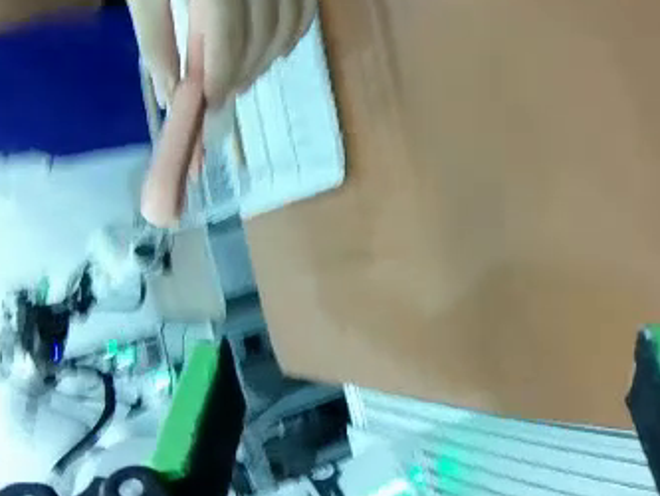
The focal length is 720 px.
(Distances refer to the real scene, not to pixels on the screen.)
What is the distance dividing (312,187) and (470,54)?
404 millimetres

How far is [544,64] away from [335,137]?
37.7cm

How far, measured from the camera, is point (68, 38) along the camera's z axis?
2.166 meters

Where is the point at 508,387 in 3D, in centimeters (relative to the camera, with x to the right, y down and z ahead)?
(17.1, 13.9, 68.0)

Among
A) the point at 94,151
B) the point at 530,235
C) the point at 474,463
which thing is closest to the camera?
the point at 530,235

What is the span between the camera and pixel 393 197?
0.807 metres

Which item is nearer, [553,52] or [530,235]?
[553,52]

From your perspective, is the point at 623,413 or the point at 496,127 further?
the point at 496,127

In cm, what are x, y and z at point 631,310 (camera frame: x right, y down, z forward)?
(23.0, 5.2, 51.7)

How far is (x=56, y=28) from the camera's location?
217.4cm

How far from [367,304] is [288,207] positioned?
25.6cm

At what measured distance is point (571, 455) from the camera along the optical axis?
0.775 metres

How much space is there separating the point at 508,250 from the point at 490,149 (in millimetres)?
94

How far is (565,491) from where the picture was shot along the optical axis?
799 mm

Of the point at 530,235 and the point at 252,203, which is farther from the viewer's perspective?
the point at 252,203

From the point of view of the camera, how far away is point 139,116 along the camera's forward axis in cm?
234.4

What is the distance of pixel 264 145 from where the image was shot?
3.695 ft

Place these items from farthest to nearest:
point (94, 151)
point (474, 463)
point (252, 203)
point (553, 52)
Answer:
point (94, 151)
point (252, 203)
point (474, 463)
point (553, 52)

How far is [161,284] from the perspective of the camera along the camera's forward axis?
2.600m

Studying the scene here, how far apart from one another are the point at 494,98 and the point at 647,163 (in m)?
0.175

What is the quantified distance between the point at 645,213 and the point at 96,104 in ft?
6.723

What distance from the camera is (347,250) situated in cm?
94.0

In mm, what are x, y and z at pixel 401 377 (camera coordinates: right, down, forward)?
(85, 161, 875)
